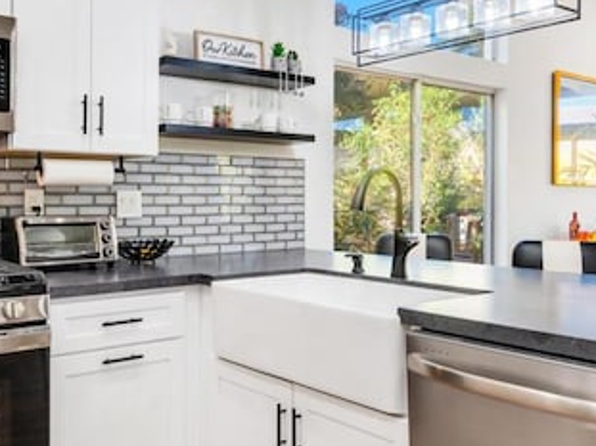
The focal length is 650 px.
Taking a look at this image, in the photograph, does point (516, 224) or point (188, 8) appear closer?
point (188, 8)

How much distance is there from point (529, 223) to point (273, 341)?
379cm

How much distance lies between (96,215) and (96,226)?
205mm

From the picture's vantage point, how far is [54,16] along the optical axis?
2.33 m

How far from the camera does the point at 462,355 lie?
1635mm

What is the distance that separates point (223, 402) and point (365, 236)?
198 centimetres

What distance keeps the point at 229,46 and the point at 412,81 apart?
1.66 meters

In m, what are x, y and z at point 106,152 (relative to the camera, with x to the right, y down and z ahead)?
(-0.77, -0.28, 2.51)

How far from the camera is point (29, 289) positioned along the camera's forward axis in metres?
1.92

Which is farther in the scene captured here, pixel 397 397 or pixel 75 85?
pixel 75 85

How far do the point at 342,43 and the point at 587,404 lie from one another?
9.31ft

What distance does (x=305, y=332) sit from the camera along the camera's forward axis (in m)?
1.99

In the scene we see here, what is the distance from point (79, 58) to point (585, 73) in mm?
4835

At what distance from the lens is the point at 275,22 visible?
352cm

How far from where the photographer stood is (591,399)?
1423mm

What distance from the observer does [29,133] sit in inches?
89.1

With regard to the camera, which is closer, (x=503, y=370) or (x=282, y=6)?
(x=503, y=370)

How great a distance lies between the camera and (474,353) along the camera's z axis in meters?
1.61

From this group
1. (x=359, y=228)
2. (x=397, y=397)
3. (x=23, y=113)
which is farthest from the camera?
(x=359, y=228)

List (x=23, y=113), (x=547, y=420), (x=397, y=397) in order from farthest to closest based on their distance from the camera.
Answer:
(x=23, y=113), (x=397, y=397), (x=547, y=420)

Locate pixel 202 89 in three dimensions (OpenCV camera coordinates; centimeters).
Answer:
(-48, -67, 318)

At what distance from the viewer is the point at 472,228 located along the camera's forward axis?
5.08 metres

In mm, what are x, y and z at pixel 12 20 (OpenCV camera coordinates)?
(-1004, -716, 2143)
